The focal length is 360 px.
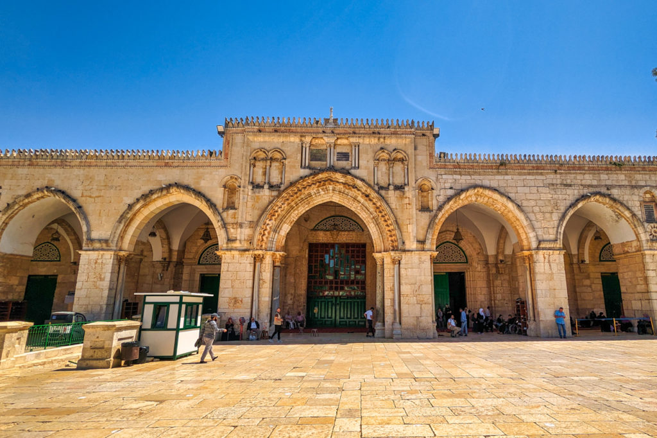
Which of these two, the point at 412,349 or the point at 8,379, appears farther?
the point at 412,349

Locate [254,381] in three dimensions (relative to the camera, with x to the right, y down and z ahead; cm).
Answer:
(-122, 267, 584)

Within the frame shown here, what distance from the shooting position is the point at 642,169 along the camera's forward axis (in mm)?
13688

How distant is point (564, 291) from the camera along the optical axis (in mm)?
12766

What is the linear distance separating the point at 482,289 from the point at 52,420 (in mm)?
16376

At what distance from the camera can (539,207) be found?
1332cm

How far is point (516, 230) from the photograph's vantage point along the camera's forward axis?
44.6 ft

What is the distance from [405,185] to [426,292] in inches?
155

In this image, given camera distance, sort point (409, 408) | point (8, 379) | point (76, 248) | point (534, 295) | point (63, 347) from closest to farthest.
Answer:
point (409, 408) < point (8, 379) < point (63, 347) < point (534, 295) < point (76, 248)

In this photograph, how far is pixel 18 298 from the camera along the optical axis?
14.0 meters

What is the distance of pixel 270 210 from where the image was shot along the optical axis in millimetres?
13055

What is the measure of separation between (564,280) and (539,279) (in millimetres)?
943

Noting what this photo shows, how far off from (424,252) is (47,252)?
17477mm

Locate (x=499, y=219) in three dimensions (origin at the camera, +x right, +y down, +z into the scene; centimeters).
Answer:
(692, 1, 1440)

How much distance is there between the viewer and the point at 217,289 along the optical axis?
1734 centimetres

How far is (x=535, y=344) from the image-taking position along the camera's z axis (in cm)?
1055

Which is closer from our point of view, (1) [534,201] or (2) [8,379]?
(2) [8,379]

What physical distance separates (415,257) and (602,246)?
10.9 metres

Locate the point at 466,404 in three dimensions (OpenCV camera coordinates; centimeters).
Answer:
(170, 230, 441)

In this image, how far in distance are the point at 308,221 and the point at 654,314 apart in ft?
44.9

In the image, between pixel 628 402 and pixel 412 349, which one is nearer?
pixel 628 402

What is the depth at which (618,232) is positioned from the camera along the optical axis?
14.0 meters

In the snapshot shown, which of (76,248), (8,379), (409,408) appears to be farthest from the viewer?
(76,248)
